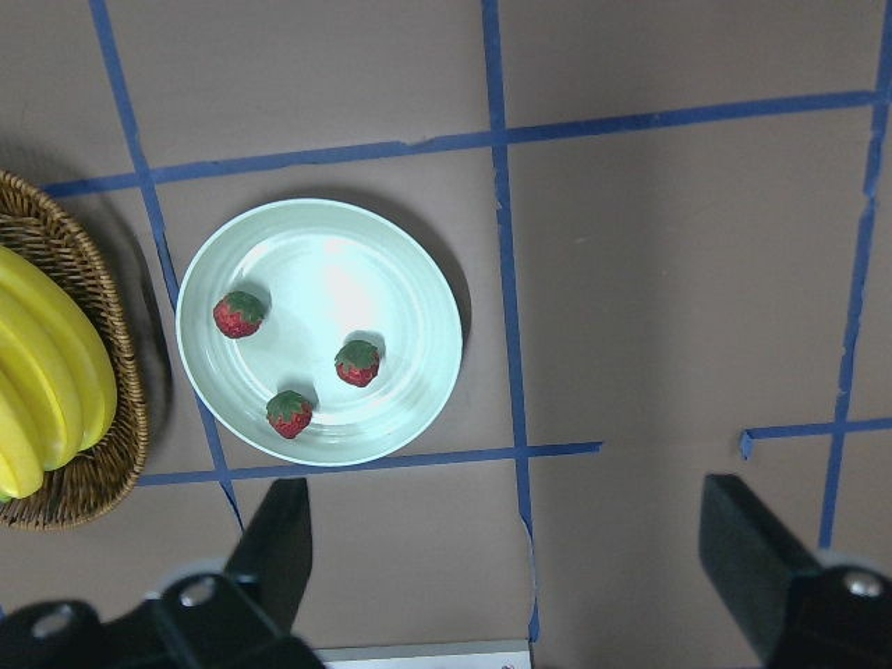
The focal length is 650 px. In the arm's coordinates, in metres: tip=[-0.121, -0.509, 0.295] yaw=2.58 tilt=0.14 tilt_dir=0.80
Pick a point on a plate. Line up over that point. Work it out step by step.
Plate: pixel (339, 278)
Where the gripper would land: (495, 242)
Gap right in the picture ≈ -0.107 m
Gap up in the picture ≈ -0.023 m
Picture right, in the arm's axes = (cos(yaw), sin(yaw)) = (cos(2.58), sin(2.58)) = (-0.846, 0.533)
Picture up, in the arm's axes = (-sin(yaw), cos(yaw)) = (-0.533, -0.846)
Move = gap right × picture right + gap up × picture up = -0.107 × (-0.846, 0.533) + (-0.023) × (-0.533, -0.846) = (0.103, -0.038) m
Target = tip + move = (-0.121, -0.509) + (0.103, -0.038) = (-0.018, -0.547) m
Length of the move = √(0.103² + (-0.038)²) = 0.110 m
Already lined up (within 0.02 m)? 0.110 ≥ 0.02, so no
